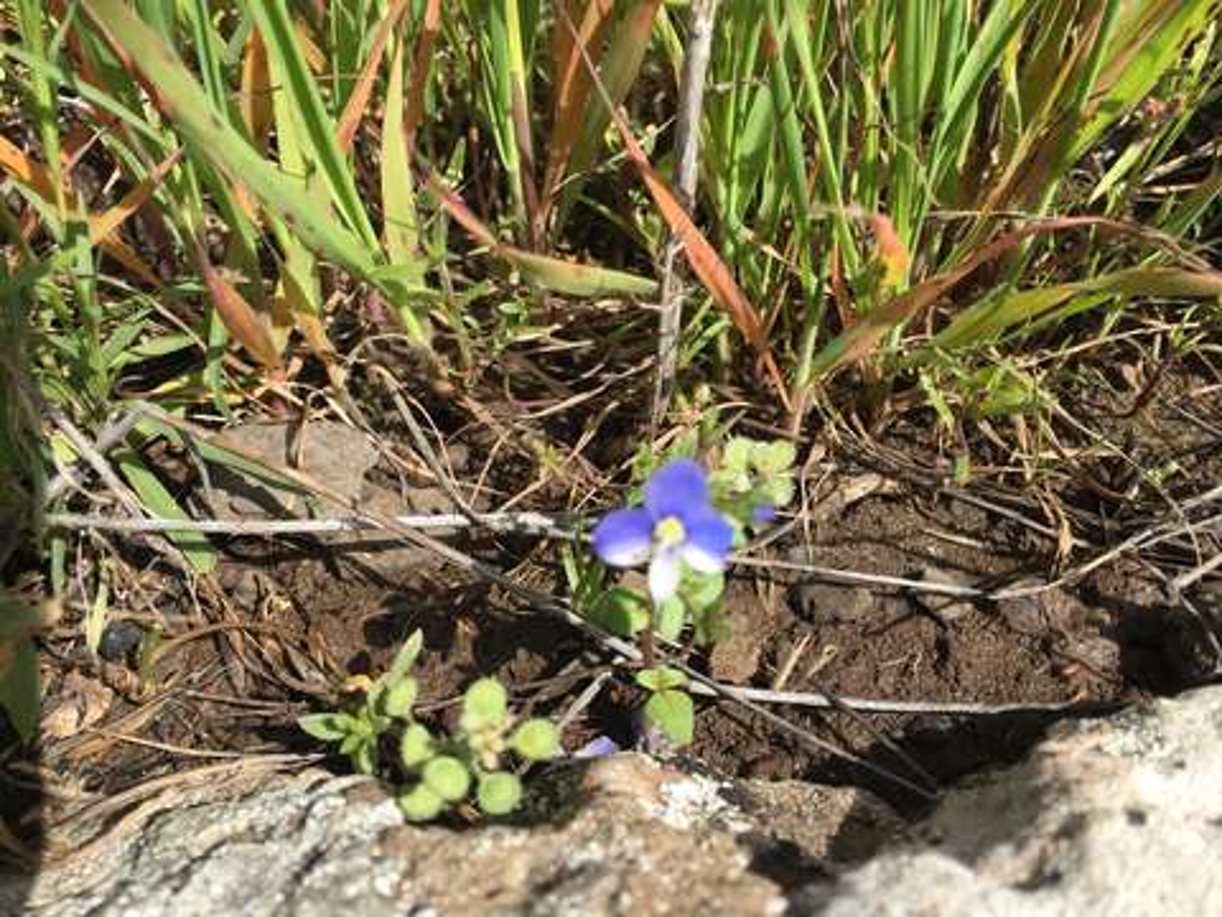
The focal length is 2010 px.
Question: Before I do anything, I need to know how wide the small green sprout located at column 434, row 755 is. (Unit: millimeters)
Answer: 19 mm

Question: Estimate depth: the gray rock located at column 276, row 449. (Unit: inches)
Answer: 7.1 in

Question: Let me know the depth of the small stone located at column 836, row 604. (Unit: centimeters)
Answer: 17.5 cm

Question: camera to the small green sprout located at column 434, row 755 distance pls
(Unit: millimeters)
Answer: 152 mm

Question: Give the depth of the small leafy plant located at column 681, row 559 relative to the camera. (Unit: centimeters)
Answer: 14.7 cm

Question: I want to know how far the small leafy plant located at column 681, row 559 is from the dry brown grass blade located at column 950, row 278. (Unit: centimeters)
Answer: 3.4 cm

